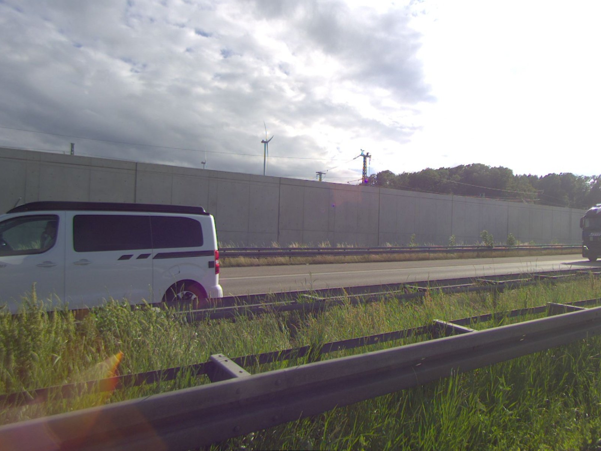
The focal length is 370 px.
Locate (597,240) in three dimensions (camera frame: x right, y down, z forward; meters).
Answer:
(21.12, 1.03, 26.50)

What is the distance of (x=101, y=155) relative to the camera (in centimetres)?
2162

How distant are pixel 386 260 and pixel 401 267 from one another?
16.3 feet

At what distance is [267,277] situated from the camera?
7.02 meters

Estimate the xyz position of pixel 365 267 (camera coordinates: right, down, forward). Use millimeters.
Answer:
(3024, 1871, 17139)

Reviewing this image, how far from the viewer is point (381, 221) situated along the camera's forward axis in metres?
33.2

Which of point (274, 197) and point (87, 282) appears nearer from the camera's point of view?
point (87, 282)

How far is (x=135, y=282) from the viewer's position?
19.0 ft

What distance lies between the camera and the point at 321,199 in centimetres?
2982

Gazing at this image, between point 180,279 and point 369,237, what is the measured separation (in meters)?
27.5

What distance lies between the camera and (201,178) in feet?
81.2

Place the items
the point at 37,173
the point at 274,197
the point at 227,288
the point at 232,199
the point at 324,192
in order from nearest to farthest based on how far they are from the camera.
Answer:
the point at 227,288 < the point at 37,173 < the point at 232,199 < the point at 274,197 < the point at 324,192

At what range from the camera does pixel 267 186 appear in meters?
27.3

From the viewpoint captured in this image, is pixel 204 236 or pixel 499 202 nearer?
pixel 204 236

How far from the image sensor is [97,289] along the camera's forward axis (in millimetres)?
5585

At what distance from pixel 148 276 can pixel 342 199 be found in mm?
25870

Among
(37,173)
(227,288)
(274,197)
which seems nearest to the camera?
(227,288)

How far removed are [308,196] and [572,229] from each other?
4380 cm

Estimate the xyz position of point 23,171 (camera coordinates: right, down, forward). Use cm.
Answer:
(-1481, -276, 1969)

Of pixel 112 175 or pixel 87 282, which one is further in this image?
pixel 112 175

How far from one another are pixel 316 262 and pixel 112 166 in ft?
43.5

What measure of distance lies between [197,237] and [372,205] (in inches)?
1084

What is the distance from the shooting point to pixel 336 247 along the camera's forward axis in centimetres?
2472
